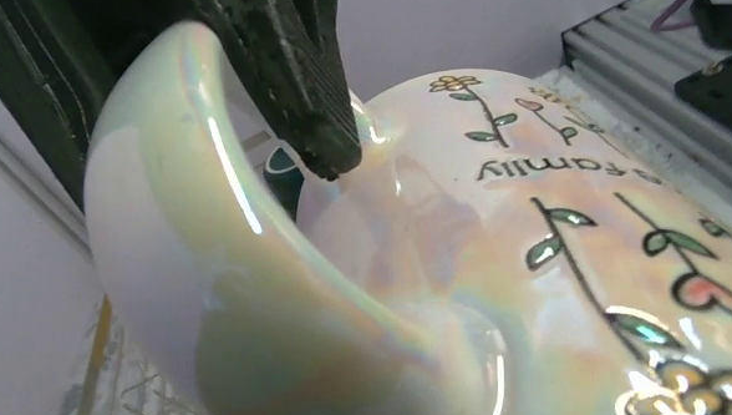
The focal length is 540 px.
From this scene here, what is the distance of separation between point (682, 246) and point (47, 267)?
777mm

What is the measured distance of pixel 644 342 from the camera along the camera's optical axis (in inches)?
2.58

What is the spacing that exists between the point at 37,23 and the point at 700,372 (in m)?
0.092

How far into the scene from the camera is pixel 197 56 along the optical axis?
0.200ft

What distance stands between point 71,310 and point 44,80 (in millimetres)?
743

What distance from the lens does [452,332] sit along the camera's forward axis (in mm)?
72

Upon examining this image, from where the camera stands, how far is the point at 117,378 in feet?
1.966

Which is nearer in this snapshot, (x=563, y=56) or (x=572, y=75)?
(x=572, y=75)

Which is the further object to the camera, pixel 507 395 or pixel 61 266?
pixel 61 266

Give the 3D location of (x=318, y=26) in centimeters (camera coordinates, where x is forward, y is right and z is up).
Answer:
(7.9, -0.7, 2.6)

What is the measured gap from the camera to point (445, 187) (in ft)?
0.304

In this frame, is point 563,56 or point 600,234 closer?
point 600,234

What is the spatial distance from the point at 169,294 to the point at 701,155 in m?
0.532

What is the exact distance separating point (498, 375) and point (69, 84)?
0.067 meters

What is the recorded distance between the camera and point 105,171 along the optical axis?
5.9 centimetres

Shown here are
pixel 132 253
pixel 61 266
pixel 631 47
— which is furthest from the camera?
pixel 61 266

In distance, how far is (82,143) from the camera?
0.065m

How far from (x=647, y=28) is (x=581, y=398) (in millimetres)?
713

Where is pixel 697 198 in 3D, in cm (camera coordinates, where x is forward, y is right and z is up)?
(45.3, 26.5, 0.6)

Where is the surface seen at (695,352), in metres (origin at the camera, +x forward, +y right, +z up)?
(0.064, 0.038, -0.017)

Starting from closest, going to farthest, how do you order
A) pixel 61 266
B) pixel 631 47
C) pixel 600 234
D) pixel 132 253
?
pixel 132 253
pixel 600 234
pixel 631 47
pixel 61 266

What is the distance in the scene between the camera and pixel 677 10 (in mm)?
670

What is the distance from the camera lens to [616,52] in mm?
655
